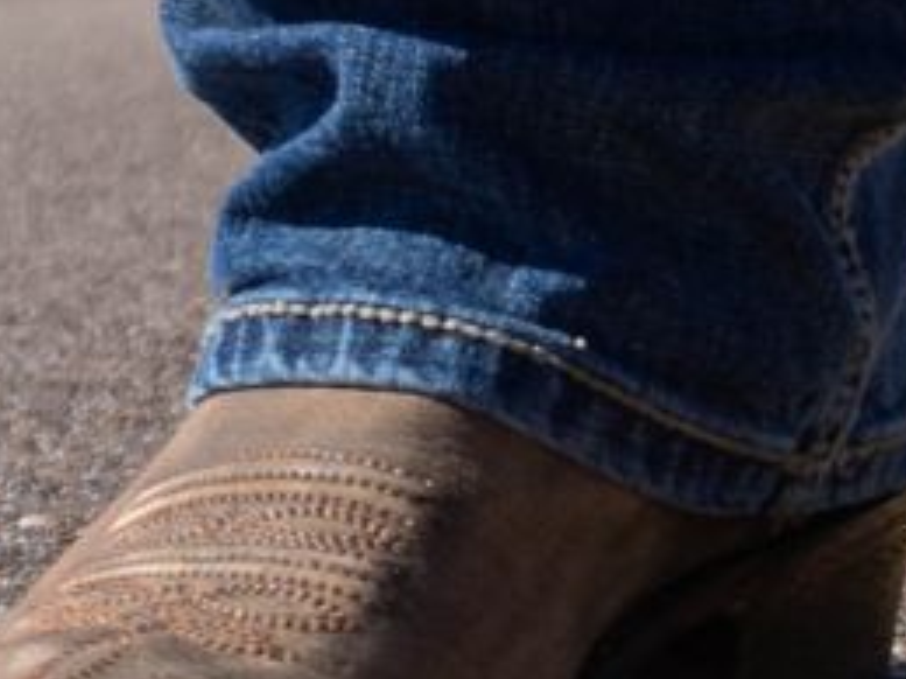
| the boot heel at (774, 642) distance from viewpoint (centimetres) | 104 |
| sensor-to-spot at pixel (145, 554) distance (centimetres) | 99 |
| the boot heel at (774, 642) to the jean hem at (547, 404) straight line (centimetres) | 9 |
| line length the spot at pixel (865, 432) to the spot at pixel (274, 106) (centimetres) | 15 |
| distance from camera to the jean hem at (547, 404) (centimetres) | 99 |
